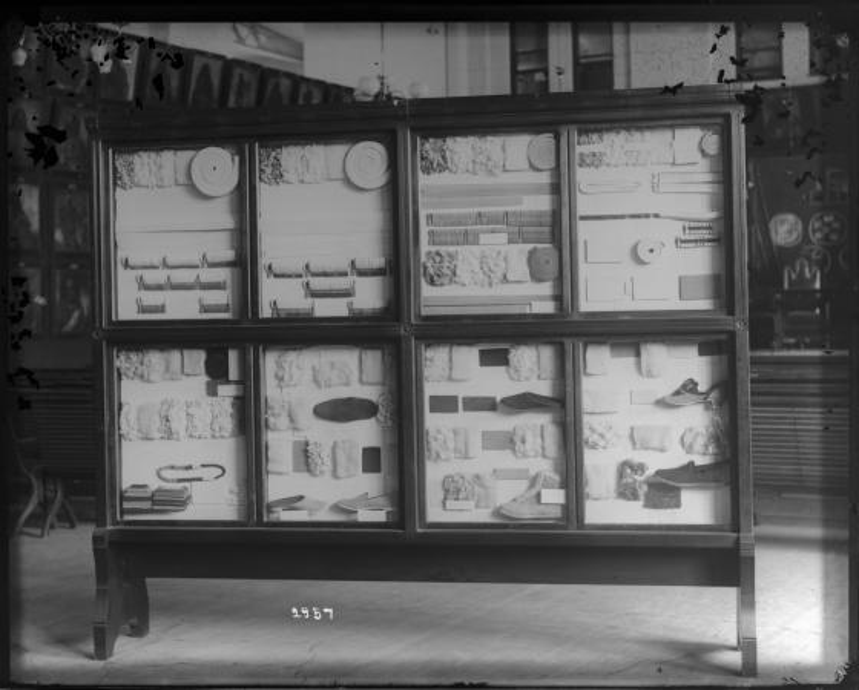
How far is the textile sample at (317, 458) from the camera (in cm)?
400.0
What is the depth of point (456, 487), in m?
3.943
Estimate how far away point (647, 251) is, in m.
3.775
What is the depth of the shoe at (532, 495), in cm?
390.8
